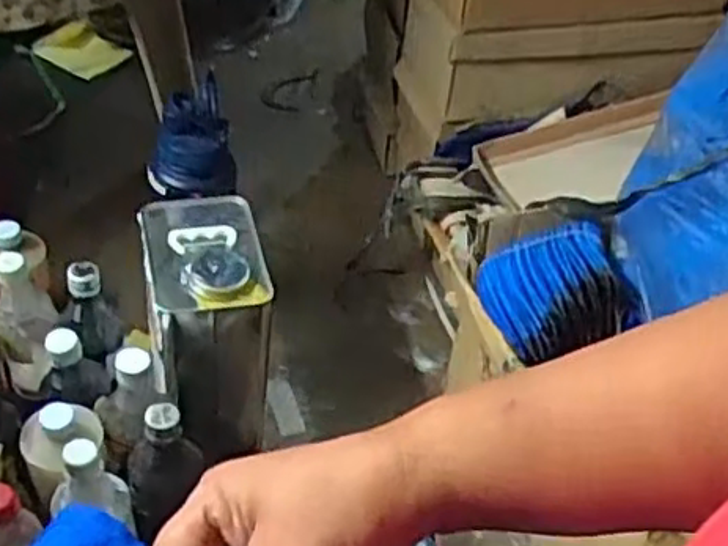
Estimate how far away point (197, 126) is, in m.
0.85
